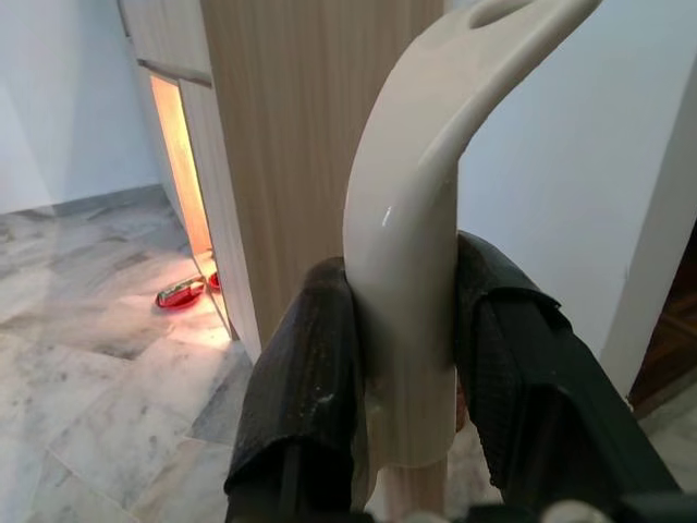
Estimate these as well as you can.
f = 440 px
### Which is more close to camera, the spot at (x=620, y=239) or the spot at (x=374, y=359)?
That would be the spot at (x=374, y=359).

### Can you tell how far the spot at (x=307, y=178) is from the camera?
Its depth is about 32.1 in.

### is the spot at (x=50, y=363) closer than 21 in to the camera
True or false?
False.

